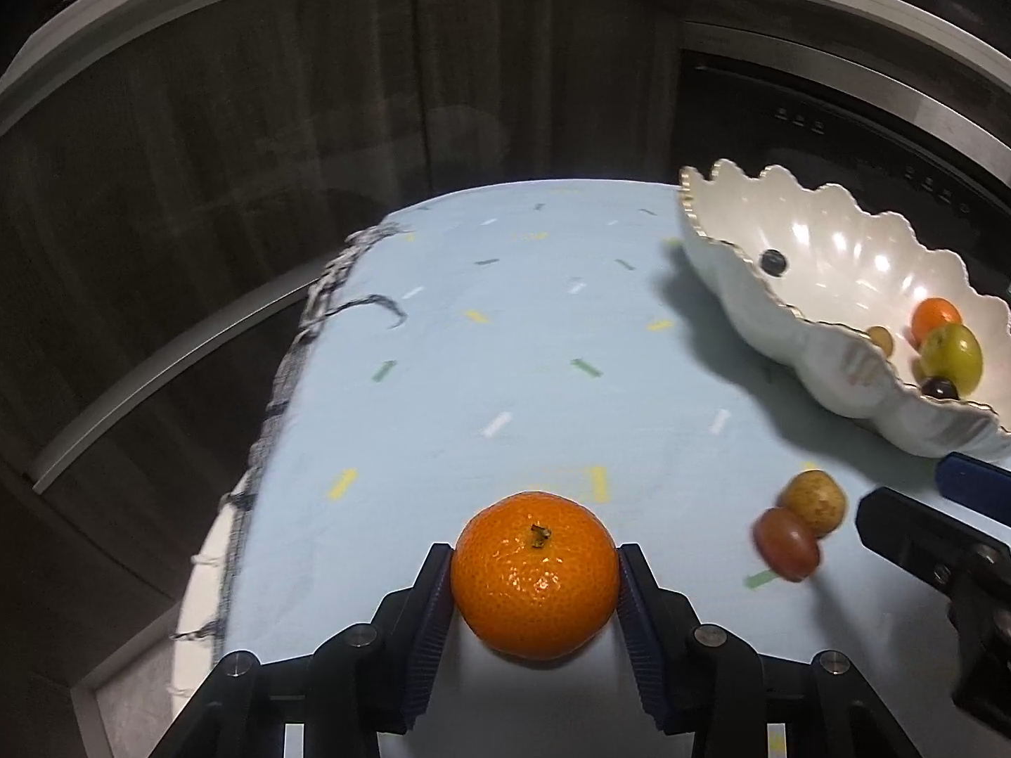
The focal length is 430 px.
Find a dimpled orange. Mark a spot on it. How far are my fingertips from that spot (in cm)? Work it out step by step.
Where the fingertips would meet: at (533, 556), depth ≈ 13.1 cm
Dimpled orange: at (536, 586), depth ≈ 9.5 cm
Forward = object depth - fingertip depth = 9.5 - 13.1 = -3.6 cm
Right of the fingertips ≈ 0.1 cm
Down from the fingertips ≈ -0.2 cm
Distance = √(forward² + right² + down²) = √((-3.6)² + 0.1² + (-0.2)²) = 3.6 cm
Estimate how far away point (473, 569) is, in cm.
10.1
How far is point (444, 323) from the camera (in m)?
0.218
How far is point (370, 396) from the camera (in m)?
0.184
